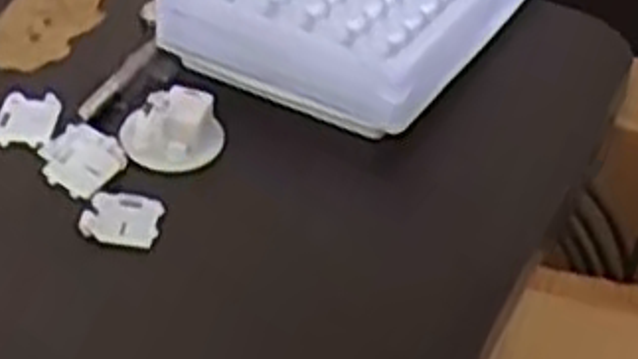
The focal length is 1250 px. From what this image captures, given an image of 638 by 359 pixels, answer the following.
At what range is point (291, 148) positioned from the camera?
16.56 inches

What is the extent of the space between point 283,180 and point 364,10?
0.064m

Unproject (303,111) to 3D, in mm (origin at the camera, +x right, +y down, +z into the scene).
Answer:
(-5, -23, 424)

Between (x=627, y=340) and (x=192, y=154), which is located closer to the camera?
(x=192, y=154)

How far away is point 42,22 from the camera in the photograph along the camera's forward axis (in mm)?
465

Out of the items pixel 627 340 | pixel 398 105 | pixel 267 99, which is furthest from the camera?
pixel 627 340

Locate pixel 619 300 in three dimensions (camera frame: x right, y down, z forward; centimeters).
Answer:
(14.6, 5.9, 60.7)

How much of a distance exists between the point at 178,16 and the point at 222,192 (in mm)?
66

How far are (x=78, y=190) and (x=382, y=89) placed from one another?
10.0cm

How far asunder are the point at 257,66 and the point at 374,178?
0.182 ft

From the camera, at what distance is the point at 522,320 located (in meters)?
0.592

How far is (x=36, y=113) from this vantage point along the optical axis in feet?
1.360

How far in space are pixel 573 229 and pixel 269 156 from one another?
10.55 inches

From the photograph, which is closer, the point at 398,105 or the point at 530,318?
the point at 398,105

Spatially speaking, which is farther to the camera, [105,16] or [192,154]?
[105,16]

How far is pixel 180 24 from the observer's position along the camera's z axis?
0.426 meters

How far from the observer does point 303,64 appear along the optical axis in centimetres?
40.5

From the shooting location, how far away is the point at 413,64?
0.401m

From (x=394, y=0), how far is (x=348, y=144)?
52 mm

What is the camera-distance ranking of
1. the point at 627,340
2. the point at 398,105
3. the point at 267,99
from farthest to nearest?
1. the point at 627,340
2. the point at 267,99
3. the point at 398,105

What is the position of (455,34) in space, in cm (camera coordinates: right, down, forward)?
(4.6, -4.9, 42.2)

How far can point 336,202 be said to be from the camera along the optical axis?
1.322 ft

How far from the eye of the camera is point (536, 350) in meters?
0.576
